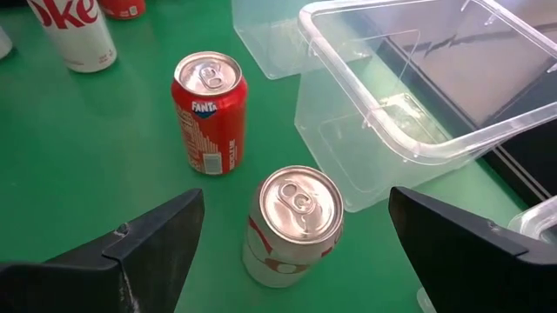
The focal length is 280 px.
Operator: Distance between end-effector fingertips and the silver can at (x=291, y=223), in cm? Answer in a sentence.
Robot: The gap between the jaw tips and the silver can at (x=291, y=223) is about 7 cm.
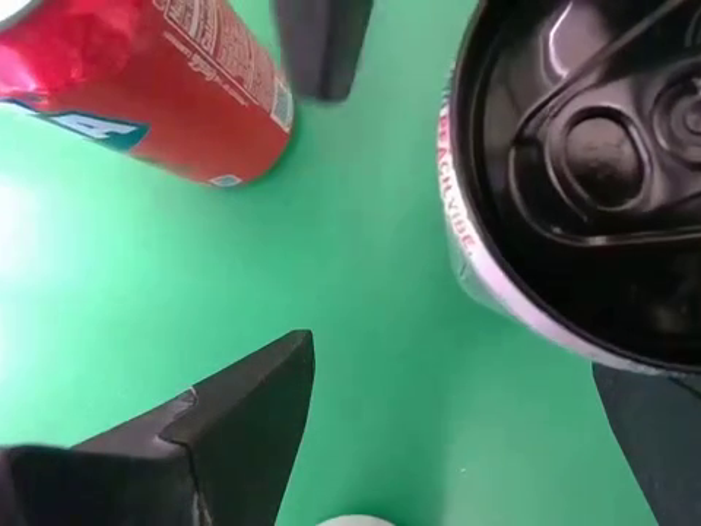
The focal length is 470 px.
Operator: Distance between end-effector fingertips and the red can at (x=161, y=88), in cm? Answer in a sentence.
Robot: The gap between the jaw tips and the red can at (x=161, y=88) is about 11 cm.
